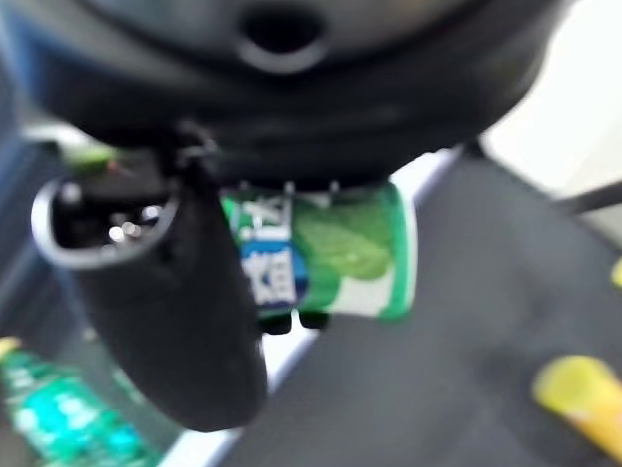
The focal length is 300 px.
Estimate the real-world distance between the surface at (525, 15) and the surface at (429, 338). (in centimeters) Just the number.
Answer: 50.5
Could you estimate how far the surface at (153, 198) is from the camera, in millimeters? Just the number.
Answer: 60
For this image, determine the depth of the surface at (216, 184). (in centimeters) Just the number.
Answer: 8.1
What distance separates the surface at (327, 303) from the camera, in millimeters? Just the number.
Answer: 91
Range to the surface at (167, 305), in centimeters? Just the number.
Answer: 6.3
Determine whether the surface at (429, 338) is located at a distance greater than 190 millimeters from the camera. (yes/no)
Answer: yes
